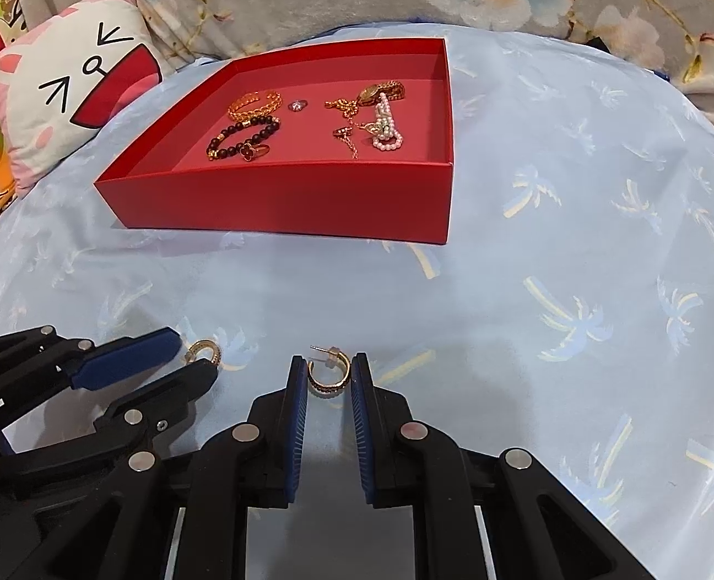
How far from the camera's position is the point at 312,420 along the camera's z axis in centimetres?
12.7

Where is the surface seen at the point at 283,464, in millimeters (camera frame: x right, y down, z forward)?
(-17, 41, 72)

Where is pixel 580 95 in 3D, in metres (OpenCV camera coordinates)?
(0.228, -0.190, 0.245)

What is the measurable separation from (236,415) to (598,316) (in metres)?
0.172

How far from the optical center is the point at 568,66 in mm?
269

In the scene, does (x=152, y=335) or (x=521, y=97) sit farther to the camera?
(x=521, y=97)

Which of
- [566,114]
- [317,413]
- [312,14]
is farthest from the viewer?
[312,14]

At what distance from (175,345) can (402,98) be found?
275 mm

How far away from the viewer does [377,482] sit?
68mm

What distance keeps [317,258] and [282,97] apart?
244 mm

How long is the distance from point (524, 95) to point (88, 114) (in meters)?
0.622

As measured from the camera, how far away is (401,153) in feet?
0.733

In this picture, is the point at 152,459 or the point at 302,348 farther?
the point at 302,348

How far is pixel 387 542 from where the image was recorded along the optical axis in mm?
96

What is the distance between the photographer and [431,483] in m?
0.063

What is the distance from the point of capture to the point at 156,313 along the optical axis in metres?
0.169

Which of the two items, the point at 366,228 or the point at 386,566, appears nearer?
the point at 386,566

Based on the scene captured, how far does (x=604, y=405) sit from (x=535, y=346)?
4.3 cm

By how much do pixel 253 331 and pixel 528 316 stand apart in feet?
0.418

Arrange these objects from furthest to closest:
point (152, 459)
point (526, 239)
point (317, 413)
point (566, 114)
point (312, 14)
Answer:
point (312, 14) → point (566, 114) → point (526, 239) → point (317, 413) → point (152, 459)

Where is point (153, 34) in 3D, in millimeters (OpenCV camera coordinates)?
(-408, -530, 460)

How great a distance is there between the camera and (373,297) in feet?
0.520

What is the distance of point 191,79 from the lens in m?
0.411
